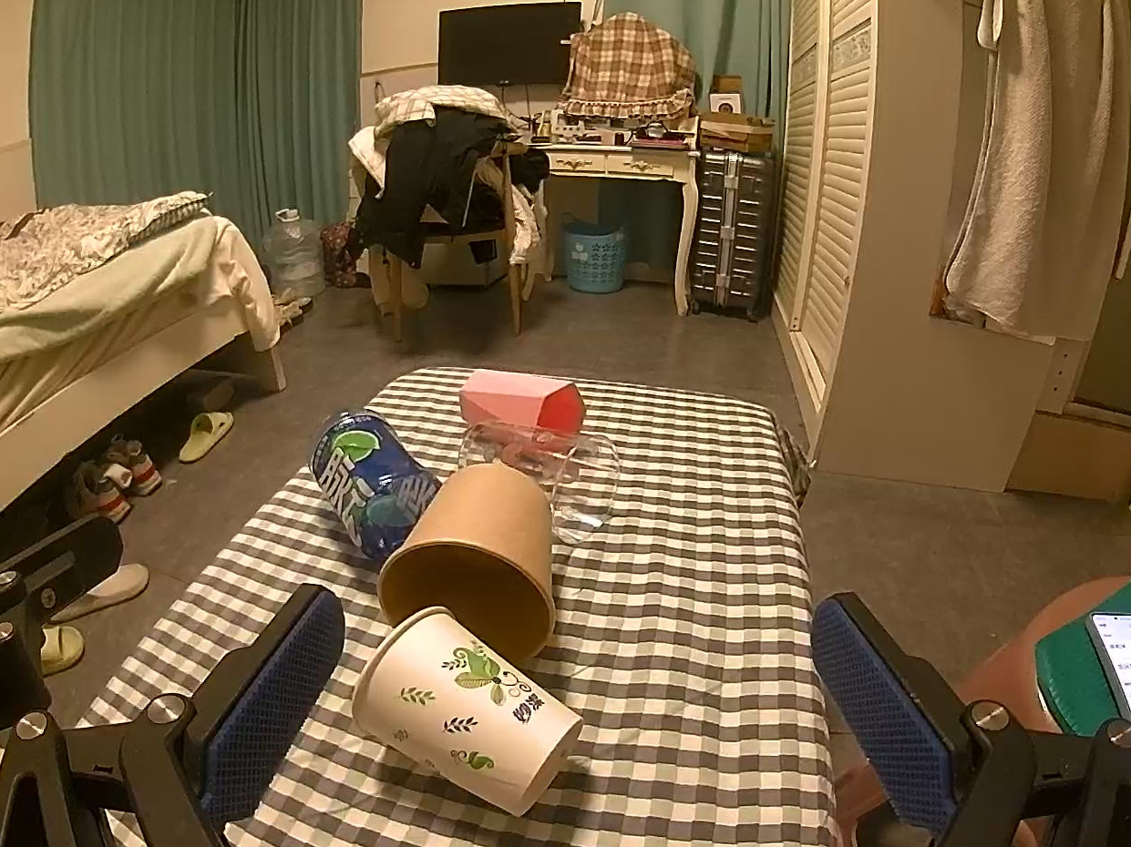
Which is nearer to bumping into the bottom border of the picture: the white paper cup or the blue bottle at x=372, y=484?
The white paper cup

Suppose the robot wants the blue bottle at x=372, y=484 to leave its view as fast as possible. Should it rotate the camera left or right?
Right

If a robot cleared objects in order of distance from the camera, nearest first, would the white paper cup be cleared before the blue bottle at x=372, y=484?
Yes

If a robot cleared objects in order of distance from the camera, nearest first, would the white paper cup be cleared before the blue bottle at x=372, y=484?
Yes

